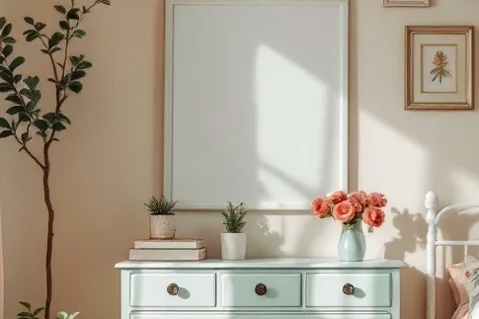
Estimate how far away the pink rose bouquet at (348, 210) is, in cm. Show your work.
Edge pixels: (311, 204), (385, 213)
Actual size ≈ 27.3 cm
Size in pixels = √((385 − 311)² + (213 − 204)²) = 75 px
Focal length ≈ 1040 px
Distance from the camera = focal length × actual size / size in pixels = 1040 × 27.3 / 75 = 378.6 cm
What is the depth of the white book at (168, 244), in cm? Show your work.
Edge pixels: (133, 244), (203, 244)
Actual size ≈ 25.3 cm
Size in pixels = 203 − 133 = 70 px
Distance from the camera = focal length × actual size / size in pixels = 1040 × 25.3 / 70 = 375.9 cm
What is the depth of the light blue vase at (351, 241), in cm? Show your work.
Edge pixels: (358, 220), (357, 262)
Actual size ≈ 15.4 cm
Size in pixels = √((358 − 357)² + (262 − 220)²) = 42 px
Distance from the camera = focal length × actual size / size in pixels = 1040 × 15.4 / 42 = 381.3 cm
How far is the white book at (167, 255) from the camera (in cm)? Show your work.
Edge pixels: (128, 255), (205, 254)
Actual size ≈ 27.7 cm
Size in pixels = √((205 − 128)² + (255 − 254)²) = 77 px
Distance from the camera = focal length × actual size / size in pixels = 1040 × 27.7 / 77 = 374.1 cm
